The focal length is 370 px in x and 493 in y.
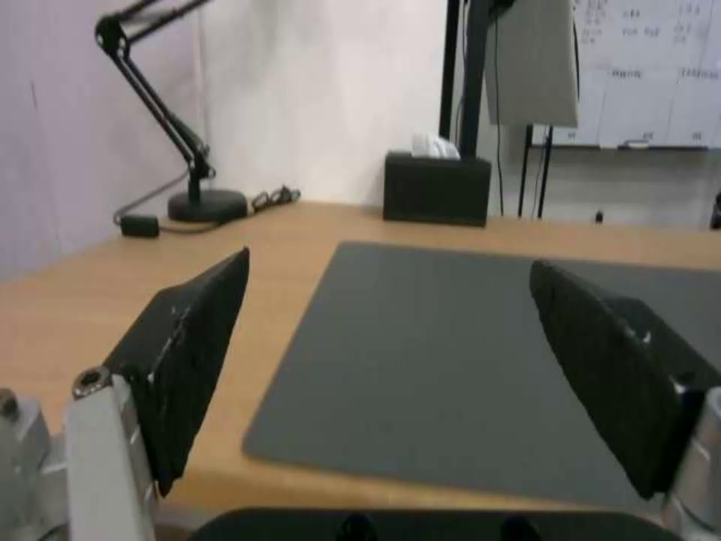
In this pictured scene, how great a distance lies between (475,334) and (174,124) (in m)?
0.61

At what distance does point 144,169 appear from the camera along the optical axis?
865 mm

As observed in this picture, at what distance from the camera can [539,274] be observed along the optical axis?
12.5 cm

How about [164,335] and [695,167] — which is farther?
[695,167]

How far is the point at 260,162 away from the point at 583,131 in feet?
8.49

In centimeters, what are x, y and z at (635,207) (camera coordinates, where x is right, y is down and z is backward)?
(216.6, -36.4, -285.1)

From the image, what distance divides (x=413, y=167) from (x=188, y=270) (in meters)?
0.42

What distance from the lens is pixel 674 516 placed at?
0.07m

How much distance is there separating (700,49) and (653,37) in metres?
0.31

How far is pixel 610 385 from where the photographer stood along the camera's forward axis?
0.09 metres

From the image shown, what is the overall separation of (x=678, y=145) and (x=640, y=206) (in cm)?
40.6

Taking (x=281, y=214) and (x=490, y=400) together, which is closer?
(x=490, y=400)

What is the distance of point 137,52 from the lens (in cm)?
79.4

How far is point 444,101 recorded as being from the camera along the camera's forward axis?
139.8 cm

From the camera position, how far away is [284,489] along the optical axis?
0.729 ft

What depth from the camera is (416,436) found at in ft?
0.80

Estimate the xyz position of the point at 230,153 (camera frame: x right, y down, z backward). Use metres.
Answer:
(-0.310, -0.206, -0.861)

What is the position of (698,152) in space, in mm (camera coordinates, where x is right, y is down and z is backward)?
(2524, -655, -2704)

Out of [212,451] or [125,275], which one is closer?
[212,451]

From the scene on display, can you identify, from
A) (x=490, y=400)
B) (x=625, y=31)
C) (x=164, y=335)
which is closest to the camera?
(x=164, y=335)

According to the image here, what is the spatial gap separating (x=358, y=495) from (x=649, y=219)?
351.2 centimetres

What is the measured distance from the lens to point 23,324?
351 mm

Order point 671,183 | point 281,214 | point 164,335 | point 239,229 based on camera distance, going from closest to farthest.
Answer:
point 164,335
point 239,229
point 281,214
point 671,183
